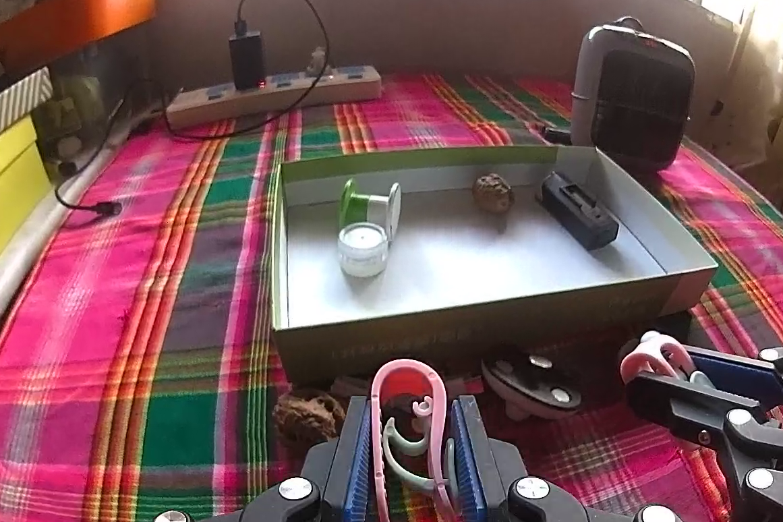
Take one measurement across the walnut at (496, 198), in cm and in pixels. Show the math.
True size ≈ 2.9 cm
Endpoints: (476, 178), (508, 210)
Apparent size = √((508 - 476)² + (210 - 178)²) = 45 px
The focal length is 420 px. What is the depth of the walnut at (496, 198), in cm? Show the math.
Distance = focal length × true size / apparent size = 420 × 2.9 / 45 = 27.1 cm
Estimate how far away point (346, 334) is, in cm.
16.3
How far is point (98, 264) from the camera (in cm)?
23.0
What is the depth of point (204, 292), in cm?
21.6
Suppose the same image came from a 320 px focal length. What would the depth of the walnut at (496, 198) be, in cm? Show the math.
Distance = focal length × true size / apparent size = 320 × 2.9 / 45 = 20.6 cm
